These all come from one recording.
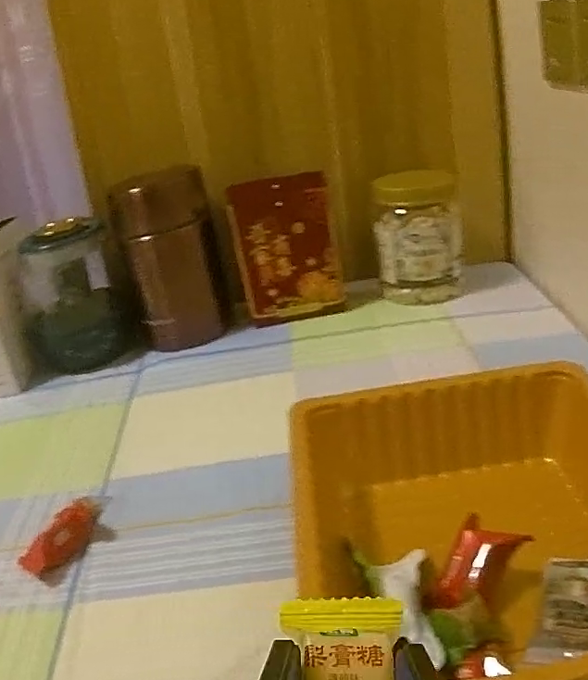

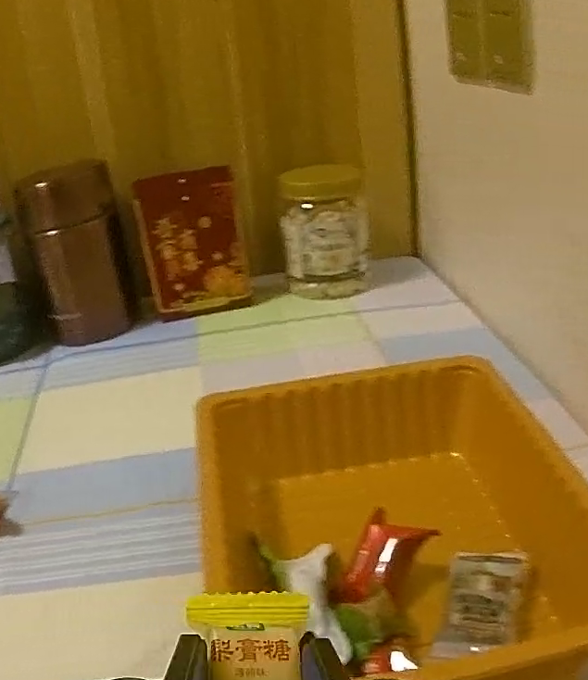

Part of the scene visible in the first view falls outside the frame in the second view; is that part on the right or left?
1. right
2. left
2. left

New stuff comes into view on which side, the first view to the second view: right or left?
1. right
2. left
1. right

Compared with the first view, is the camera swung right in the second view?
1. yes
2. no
1. yes

